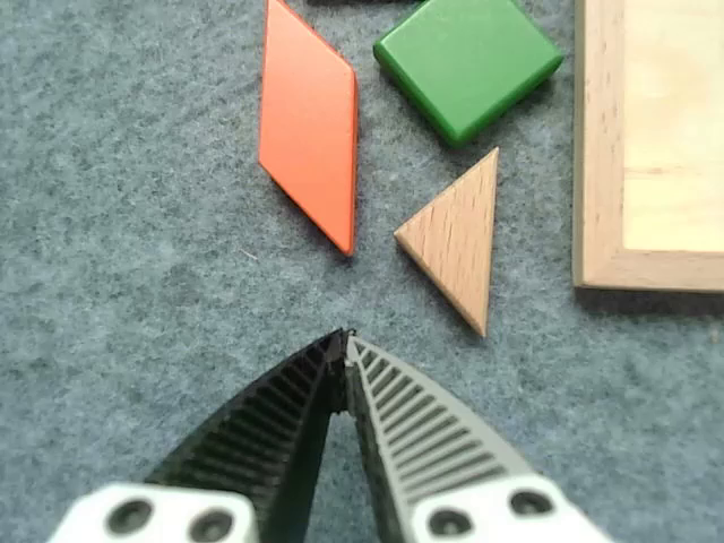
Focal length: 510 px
- Tell me the distance from the viewpoint to the wood triangle seen at (458, 241). Measure in cm.
- Close to 12.9 cm.
- depth from camera for point (561, 113)
Measure in cm.
- Estimated at 13.9 cm.
- How far off is the wood triangle seen at (458, 241) from point (492, 334) in cm?
- ~2.7 cm
- What's the distance from my viewpoint to point (341, 273) in cm?
- About 14.0 cm.
- How far does point (438, 342) sit from point (341, 273) in cm?
- Around 3.2 cm, point to point.
- Depth-wise, which is further back, point (188, 482) or point (291, 17)?
- Point (291, 17) lies farther out.
- please estimate depth for point (487, 200)
Measure in cm.
- The camera is 13.0 cm from point (487, 200).
